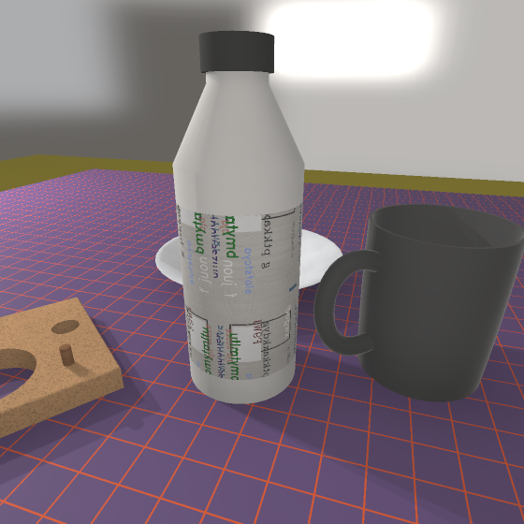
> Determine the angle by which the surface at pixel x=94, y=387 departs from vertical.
0°.
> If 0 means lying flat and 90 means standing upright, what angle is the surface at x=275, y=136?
63°.
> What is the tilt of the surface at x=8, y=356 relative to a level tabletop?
90°.
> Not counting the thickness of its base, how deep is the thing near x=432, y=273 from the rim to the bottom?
7.7 centimeters.
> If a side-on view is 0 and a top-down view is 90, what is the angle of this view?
23°.
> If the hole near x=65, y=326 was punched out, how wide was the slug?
1.5 centimeters.
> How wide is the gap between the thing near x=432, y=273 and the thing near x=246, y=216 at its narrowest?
0.9 centimeters.
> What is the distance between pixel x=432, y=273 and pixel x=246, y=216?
8.4 centimeters.
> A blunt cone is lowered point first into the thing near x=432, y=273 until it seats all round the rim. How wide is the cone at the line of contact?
6.8 centimeters.
